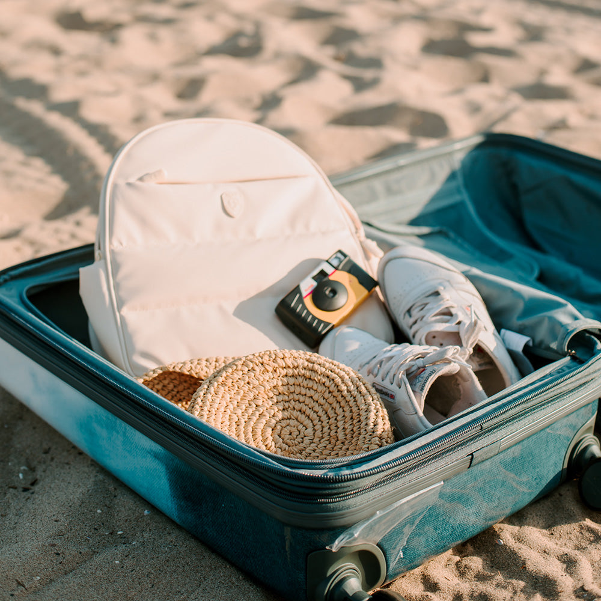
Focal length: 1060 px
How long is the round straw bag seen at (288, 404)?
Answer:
239 millimetres
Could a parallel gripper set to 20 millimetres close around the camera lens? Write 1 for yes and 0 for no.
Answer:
0
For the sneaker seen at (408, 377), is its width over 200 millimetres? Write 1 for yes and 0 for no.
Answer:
0
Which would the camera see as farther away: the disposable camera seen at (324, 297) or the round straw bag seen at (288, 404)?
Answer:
The disposable camera
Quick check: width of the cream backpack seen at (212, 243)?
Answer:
305 millimetres
